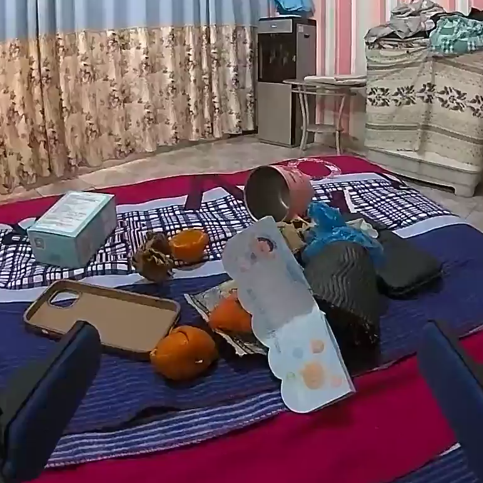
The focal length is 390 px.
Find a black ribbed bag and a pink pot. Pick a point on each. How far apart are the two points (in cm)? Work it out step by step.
Black ribbed bag: pixel (348, 288), depth ≈ 28.7 cm
Pink pot: pixel (278, 193), depth ≈ 49.1 cm
Difference across the image ≈ 9.4 cm
Depth difference = 49.1 - 28.7 = 20.4 cm
Total distance = √(difference across the image² + depth difference²) = √(9.4² + 20.4²) = 22.5 cm
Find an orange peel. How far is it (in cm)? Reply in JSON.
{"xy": [185, 350], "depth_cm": 26.8}
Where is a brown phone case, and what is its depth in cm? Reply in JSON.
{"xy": [104, 315], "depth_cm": 33.9}
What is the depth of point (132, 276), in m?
0.396
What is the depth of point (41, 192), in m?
2.138
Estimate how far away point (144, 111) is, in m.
2.638
